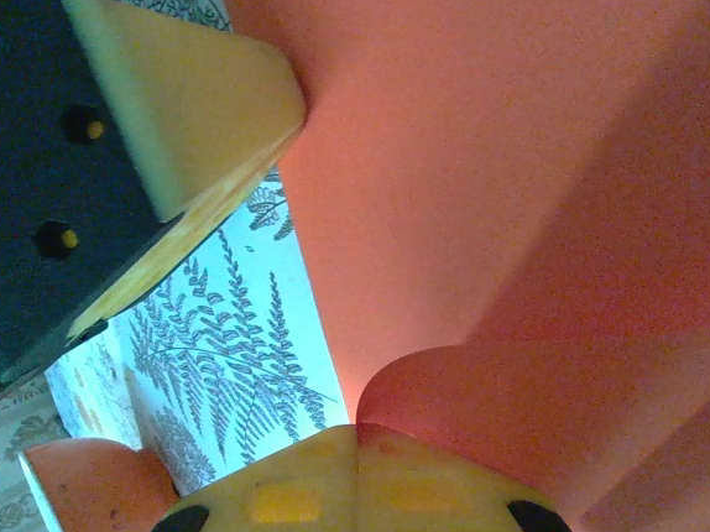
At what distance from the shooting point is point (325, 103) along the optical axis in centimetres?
9.4

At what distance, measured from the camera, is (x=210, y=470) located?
21.5cm

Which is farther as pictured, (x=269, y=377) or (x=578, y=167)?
(x=269, y=377)

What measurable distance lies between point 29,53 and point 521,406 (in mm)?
94

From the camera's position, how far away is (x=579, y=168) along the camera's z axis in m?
0.07

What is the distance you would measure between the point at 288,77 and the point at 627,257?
6.7cm

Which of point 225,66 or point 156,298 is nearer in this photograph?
point 225,66

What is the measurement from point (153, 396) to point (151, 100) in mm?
207

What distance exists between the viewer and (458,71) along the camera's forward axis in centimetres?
7.3

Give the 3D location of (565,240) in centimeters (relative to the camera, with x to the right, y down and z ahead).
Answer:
(3.0, -0.4, 7.0)

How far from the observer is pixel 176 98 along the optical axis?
2.90 inches

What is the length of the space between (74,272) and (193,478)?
20.3 cm

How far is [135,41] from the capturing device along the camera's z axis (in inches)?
2.76

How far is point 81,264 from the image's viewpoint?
2.79 inches

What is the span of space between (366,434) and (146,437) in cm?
24.1

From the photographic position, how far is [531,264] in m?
0.07

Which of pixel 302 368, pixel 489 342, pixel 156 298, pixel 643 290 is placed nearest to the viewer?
pixel 643 290

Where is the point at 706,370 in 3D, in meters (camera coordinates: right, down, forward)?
(0.045, 0.013, 0.062)

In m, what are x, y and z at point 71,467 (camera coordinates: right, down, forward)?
(-0.141, 0.100, 0.236)

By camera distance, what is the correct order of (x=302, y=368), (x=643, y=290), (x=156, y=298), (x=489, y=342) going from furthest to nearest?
(x=156, y=298), (x=302, y=368), (x=489, y=342), (x=643, y=290)

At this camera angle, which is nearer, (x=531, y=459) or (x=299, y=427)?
(x=531, y=459)

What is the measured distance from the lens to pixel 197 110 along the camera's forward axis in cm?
7.6

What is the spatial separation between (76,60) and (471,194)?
0.204 feet
